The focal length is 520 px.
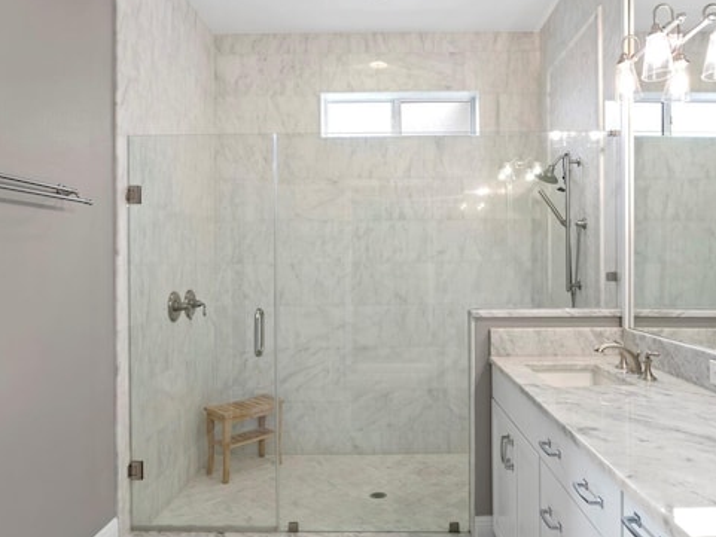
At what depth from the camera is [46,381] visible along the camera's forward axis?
2020 millimetres

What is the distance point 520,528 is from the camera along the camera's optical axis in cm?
183

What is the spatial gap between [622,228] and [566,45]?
140 centimetres

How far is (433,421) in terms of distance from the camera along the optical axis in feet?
8.77

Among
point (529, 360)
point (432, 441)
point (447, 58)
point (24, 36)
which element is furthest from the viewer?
point (447, 58)

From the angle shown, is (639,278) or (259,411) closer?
(639,278)

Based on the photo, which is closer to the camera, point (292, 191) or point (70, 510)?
point (70, 510)

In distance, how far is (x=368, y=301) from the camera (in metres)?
2.76

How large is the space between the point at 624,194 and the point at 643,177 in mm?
136

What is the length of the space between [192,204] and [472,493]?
1.96 m

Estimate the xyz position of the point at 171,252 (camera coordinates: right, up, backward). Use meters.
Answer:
(-0.93, 0.08, -2.71)

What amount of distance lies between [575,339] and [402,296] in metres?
0.88

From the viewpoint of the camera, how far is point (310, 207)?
107 inches

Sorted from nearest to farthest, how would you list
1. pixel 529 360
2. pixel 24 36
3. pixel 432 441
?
pixel 24 36 → pixel 529 360 → pixel 432 441

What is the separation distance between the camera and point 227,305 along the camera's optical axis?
8.91 feet

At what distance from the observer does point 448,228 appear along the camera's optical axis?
270cm

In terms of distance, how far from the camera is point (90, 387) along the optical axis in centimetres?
230

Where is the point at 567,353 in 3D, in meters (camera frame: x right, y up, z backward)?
(0.96, -0.39, -2.34)

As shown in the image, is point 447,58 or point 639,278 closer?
point 639,278

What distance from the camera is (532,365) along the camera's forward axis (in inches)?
84.8

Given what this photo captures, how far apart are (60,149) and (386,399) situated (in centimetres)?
184

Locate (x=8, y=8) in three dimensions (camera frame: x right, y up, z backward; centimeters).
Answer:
(-114, 86, -181)

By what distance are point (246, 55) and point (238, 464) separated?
2.73 meters
